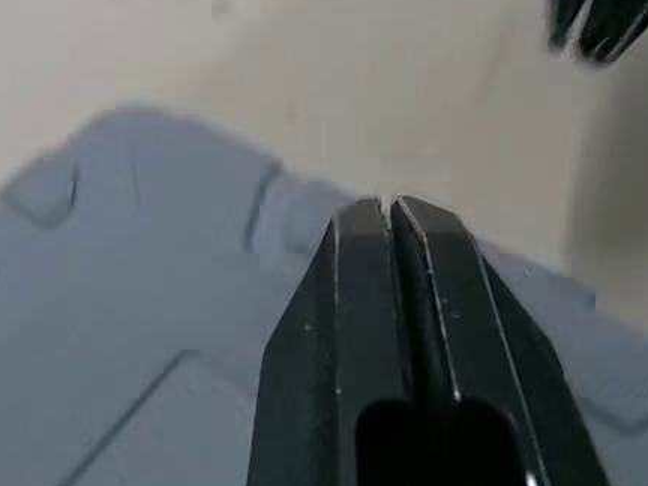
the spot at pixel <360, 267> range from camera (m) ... 0.070
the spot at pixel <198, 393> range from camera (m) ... 0.091
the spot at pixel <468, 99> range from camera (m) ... 0.189
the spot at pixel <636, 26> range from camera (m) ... 0.114
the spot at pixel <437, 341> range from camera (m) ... 0.062
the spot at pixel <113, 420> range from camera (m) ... 0.091
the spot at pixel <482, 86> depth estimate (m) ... 0.194
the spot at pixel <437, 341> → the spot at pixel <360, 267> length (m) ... 0.013
